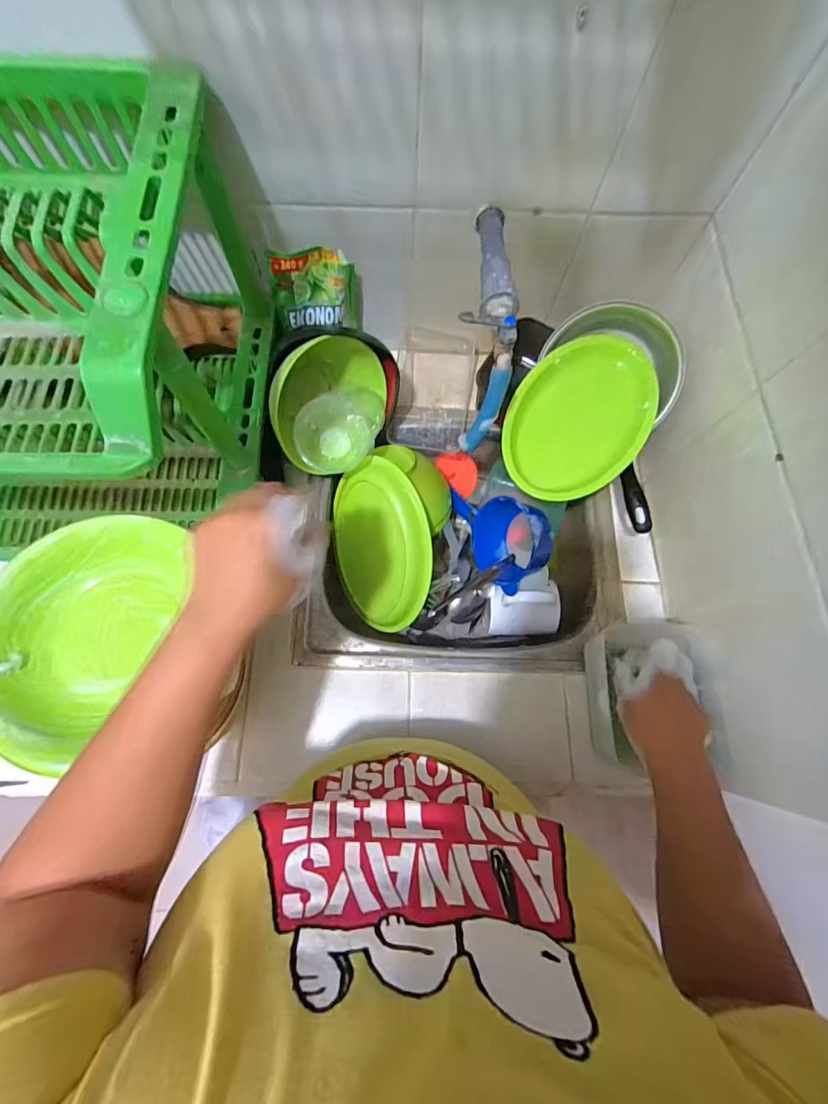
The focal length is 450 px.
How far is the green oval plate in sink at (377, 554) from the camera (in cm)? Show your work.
Edge pixels: (363, 461), (404, 629)
Physical span ≈ 23.9 cm
Span in the image = sqrt((404 - 363)^2 + (629 - 461)^2) = 173 px
Distance = focal length * physical span / span in the image = 450 * 23.9 / 173 = 62.2 cm
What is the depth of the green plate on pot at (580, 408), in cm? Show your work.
Edge pixels: (579, 337), (579, 499)
Physical span ≈ 20.0 cm
Span in the image = 499 - 337 = 162 px
Distance = focal length * physical span / span in the image = 450 * 20.0 / 162 = 55.6 cm
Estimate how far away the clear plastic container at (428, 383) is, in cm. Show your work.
Edge pixels: (432, 330), (432, 452)
Physical span ≈ 18.3 cm
Span in the image = 452 - 330 = 122 px
Distance = focal length * physical span / span in the image = 450 * 18.3 / 122 = 67.5 cm
